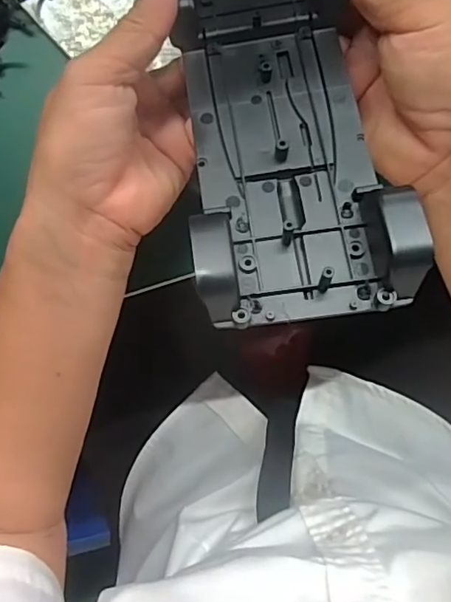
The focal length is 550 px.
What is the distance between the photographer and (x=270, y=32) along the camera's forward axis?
0.244 meters

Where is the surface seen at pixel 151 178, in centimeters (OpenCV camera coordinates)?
(-3.5, -5.8, 25.4)

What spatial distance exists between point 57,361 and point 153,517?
0.867ft

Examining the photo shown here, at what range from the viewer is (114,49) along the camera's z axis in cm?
22.6

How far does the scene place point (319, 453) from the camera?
45.7 centimetres

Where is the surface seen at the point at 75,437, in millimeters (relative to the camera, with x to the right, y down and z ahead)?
(-85, 76, 301)

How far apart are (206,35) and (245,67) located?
0.024m

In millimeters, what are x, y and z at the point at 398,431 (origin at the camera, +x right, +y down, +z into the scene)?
(146, 111, 491)

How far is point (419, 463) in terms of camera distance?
0.482 meters

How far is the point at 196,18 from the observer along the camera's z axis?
24.2 centimetres

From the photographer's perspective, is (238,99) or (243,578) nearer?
(238,99)

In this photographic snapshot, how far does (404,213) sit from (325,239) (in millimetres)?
30

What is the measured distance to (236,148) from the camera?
0.227 metres

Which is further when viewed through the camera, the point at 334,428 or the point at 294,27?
the point at 334,428

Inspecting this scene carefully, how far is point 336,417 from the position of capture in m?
0.513

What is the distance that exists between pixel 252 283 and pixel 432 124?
10.1 centimetres

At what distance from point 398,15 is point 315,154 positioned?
6.3cm

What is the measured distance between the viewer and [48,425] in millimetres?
272

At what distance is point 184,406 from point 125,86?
0.323 metres

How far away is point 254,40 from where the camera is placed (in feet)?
0.800

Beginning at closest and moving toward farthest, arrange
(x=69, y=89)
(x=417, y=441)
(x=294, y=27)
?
(x=69, y=89)
(x=294, y=27)
(x=417, y=441)

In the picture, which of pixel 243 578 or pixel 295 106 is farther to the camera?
pixel 243 578

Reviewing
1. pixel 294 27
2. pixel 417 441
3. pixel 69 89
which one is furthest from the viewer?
pixel 417 441
